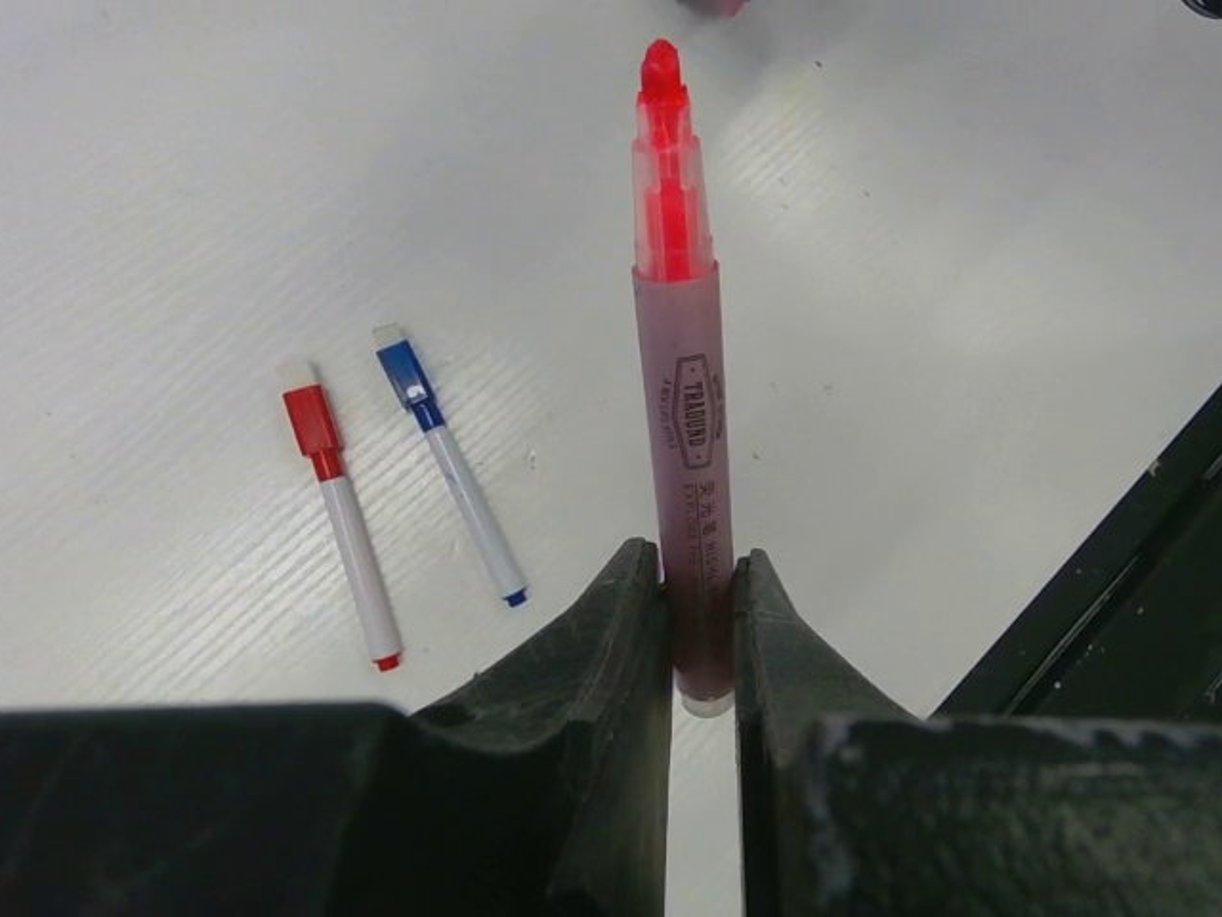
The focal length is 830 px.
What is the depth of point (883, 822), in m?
0.031
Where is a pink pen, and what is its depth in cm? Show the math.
Pixel: (676, 272)
Endpoints: (644, 382), (722, 374)
Span in pixels = √((722 − 644)² + (382 − 374)²) = 78 px
True span ≈ 1.0 cm
Depth = focal length × true span ÷ span in pixels = 830 × 1.0 ÷ 78 = 10.6 cm
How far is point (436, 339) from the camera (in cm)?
31.3
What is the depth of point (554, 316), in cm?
32.6
